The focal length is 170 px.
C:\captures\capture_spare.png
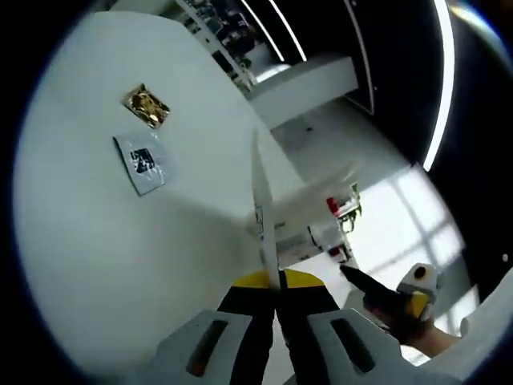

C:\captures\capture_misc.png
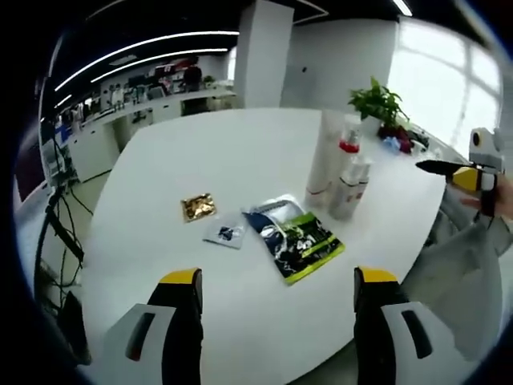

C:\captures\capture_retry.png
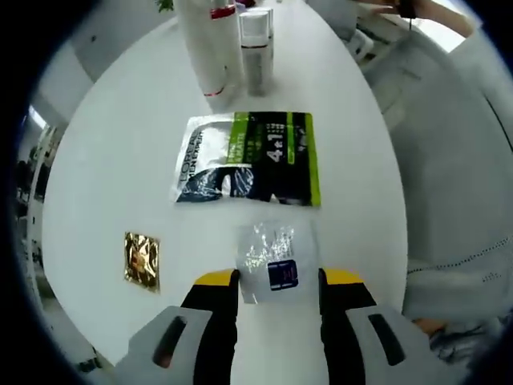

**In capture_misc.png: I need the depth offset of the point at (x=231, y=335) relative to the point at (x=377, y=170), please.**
-36.0cm.

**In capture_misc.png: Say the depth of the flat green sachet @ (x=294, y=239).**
26.2cm.

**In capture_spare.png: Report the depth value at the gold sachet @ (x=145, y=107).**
13.7cm.

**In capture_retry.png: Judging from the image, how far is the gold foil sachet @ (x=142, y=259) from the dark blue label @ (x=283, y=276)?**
16.3cm.

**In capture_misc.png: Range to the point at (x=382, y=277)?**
8.3cm.

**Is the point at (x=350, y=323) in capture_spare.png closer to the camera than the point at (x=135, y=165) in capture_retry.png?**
Yes.

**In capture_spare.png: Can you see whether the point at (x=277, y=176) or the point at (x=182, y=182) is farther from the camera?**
The point at (x=277, y=176).

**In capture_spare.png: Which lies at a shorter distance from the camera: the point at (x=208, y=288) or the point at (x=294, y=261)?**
The point at (x=208, y=288).

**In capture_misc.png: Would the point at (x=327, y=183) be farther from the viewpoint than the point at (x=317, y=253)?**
Yes.

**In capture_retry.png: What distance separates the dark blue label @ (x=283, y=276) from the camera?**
11.8cm.

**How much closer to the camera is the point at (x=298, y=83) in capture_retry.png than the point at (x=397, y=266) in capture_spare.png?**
144.2cm.

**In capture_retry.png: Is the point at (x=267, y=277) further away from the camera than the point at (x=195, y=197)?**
No.

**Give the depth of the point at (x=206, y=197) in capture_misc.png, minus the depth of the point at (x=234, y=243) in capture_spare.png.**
12.9cm.

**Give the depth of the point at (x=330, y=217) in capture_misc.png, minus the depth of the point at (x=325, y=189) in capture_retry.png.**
14.4cm.

